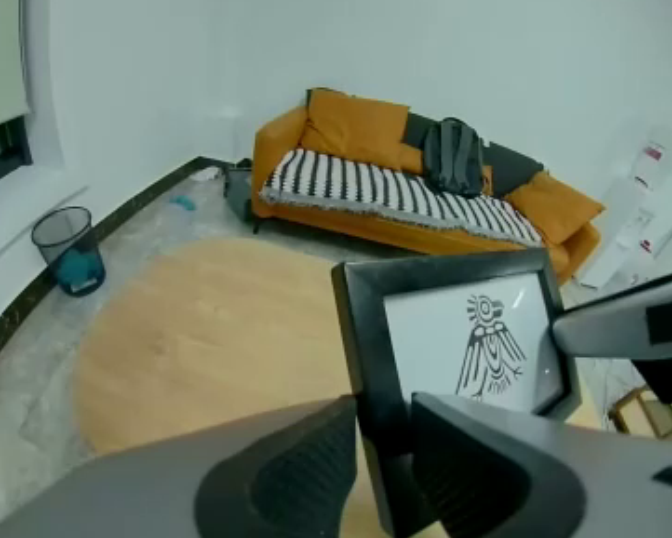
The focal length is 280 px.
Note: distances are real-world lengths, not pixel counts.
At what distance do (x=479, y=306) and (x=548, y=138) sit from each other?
1891 millimetres

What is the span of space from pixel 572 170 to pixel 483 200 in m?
0.822

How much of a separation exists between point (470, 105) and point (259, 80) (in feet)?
3.987

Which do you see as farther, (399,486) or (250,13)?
(250,13)

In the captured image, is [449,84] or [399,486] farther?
[449,84]

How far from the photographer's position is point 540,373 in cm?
12.9

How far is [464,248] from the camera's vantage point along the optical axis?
3.853ft

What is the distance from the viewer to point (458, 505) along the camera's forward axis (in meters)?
0.068

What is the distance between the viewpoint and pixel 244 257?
593 mm

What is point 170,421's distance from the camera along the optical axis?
332 millimetres

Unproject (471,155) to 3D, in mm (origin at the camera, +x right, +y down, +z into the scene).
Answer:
(715, -612, 1318)

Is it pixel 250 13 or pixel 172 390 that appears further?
pixel 250 13

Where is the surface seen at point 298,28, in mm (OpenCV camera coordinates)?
(-240, -1282, 1233)

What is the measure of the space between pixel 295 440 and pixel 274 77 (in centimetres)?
178.9

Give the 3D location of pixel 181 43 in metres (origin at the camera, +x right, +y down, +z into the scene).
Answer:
(-0.818, -1.114, 1.118)

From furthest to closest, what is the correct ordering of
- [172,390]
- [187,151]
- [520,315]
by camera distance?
[187,151] → [172,390] → [520,315]

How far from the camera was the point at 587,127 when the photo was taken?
3.949 feet

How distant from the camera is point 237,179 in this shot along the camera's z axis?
143.5 cm

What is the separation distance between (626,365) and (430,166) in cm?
162.7

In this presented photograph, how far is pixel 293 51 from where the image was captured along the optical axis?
131.0 centimetres

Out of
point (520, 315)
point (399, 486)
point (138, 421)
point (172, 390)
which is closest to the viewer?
point (399, 486)

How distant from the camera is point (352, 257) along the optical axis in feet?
4.532

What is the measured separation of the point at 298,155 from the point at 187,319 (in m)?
1.001
